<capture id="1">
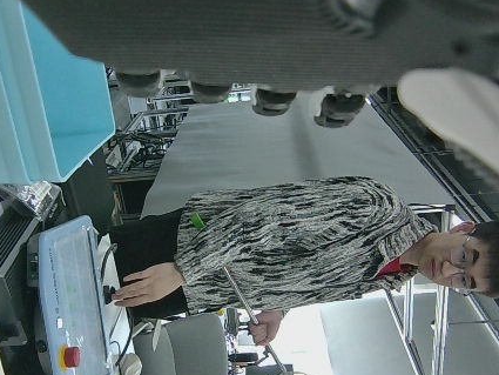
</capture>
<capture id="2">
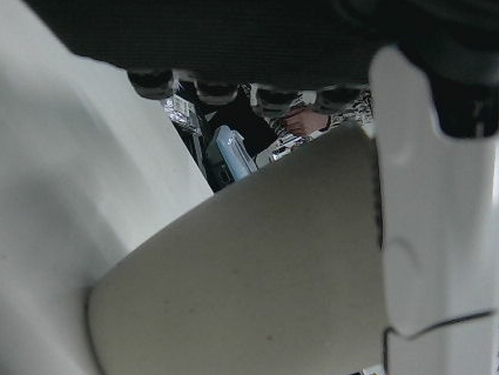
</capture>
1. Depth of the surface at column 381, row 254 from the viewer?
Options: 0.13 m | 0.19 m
0.13 m
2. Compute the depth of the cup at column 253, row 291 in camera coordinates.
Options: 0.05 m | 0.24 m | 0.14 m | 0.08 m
0.14 m
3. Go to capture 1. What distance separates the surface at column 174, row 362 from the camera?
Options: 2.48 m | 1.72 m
2.48 m
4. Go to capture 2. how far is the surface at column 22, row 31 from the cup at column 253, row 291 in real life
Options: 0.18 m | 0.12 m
0.18 m
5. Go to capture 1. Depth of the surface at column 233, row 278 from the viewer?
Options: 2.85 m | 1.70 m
1.70 m
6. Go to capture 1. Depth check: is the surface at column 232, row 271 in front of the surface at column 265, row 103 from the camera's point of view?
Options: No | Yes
No
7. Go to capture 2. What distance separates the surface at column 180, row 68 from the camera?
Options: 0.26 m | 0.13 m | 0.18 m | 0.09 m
0.09 m
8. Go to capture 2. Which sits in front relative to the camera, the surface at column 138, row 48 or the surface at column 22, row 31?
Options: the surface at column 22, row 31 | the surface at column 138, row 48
the surface at column 138, row 48
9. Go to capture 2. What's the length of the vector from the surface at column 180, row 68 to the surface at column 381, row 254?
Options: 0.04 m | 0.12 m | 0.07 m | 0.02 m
0.07 m
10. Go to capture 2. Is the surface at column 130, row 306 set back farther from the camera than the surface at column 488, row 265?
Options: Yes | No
Yes
